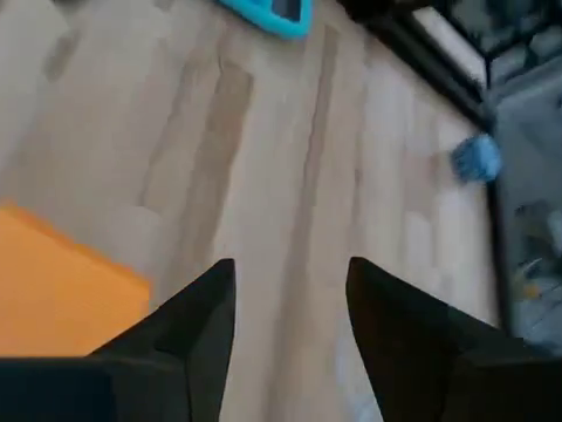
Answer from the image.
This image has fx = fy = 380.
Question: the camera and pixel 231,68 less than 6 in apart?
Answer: no

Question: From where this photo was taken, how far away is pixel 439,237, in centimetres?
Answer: 45.8 cm

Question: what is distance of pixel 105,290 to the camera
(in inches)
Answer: 7.5 in

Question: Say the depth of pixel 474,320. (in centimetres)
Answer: 7.1 cm

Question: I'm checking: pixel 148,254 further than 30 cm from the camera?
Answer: no

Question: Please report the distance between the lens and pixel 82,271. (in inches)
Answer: 7.4 in

